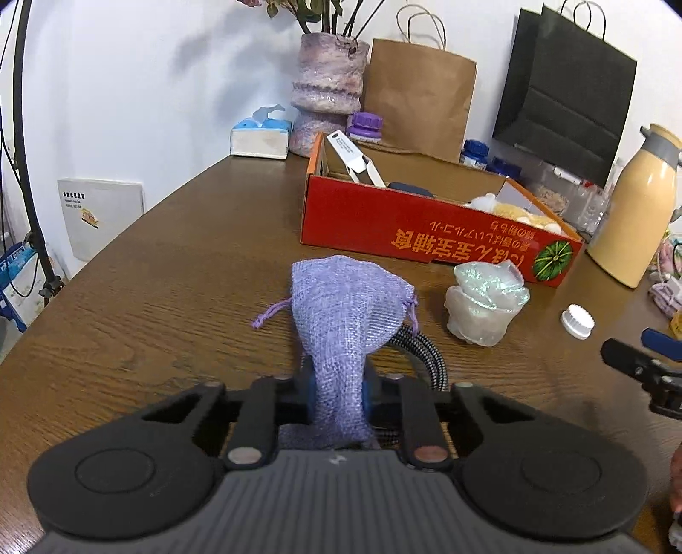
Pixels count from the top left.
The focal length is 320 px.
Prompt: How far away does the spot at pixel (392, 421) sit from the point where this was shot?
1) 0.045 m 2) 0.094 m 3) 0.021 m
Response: 2

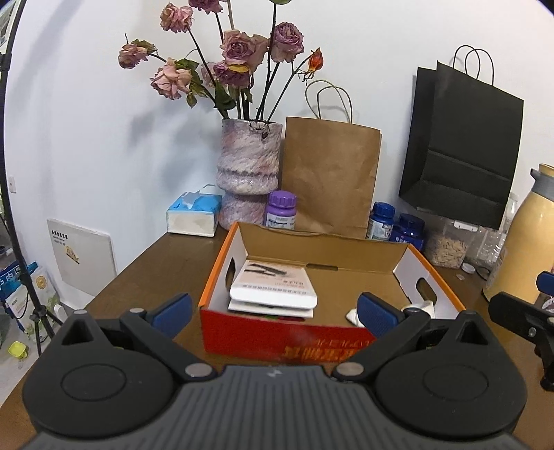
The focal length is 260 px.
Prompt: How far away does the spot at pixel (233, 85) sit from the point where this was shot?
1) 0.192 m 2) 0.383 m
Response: 2

